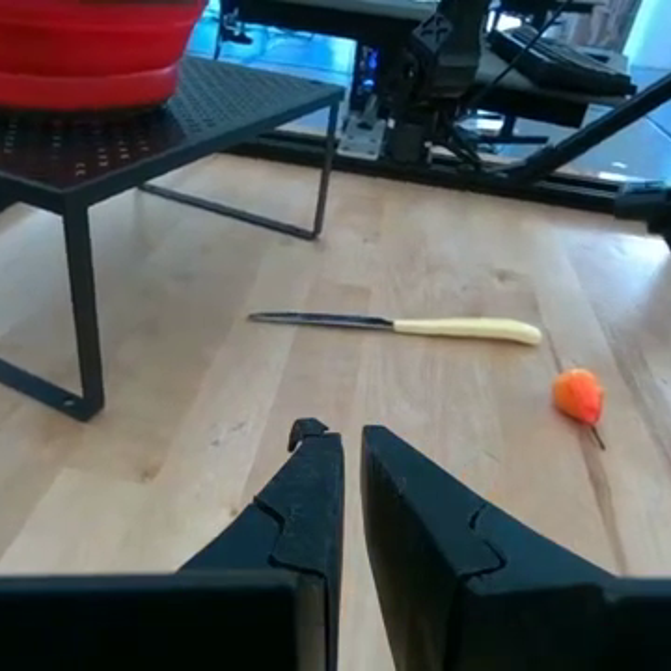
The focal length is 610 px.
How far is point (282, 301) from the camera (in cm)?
47.4
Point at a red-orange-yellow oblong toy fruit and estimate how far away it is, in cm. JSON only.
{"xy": [578, 392], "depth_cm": 37.8}
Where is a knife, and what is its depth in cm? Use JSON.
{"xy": [466, 327], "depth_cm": 45.1}
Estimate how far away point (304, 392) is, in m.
0.383
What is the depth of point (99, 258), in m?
0.504
